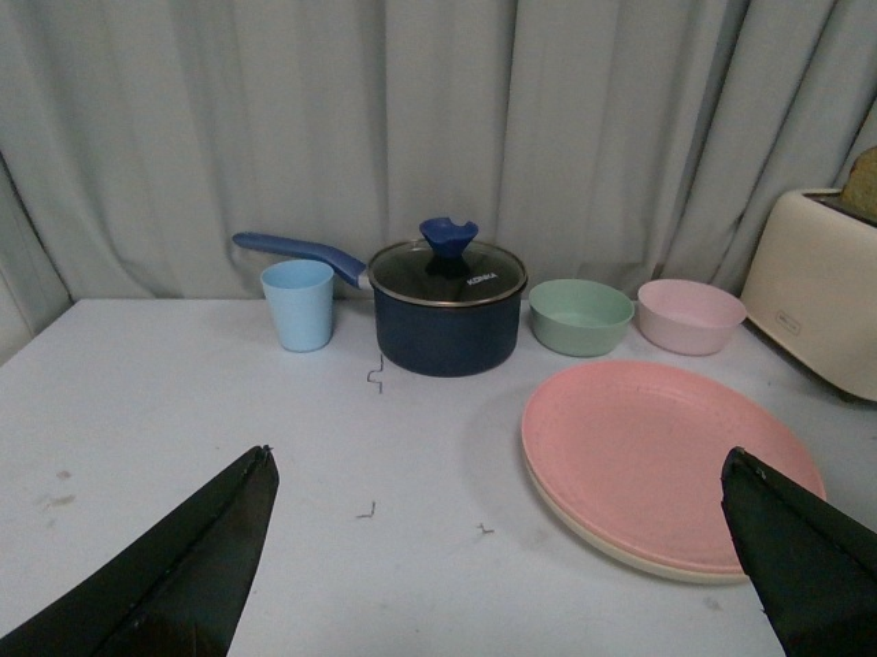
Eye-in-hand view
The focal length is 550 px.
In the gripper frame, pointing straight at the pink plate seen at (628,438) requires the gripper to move down.
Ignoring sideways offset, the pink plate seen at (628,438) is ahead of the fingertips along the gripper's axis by 29.4 cm.
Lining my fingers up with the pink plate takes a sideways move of 15.9 cm right.
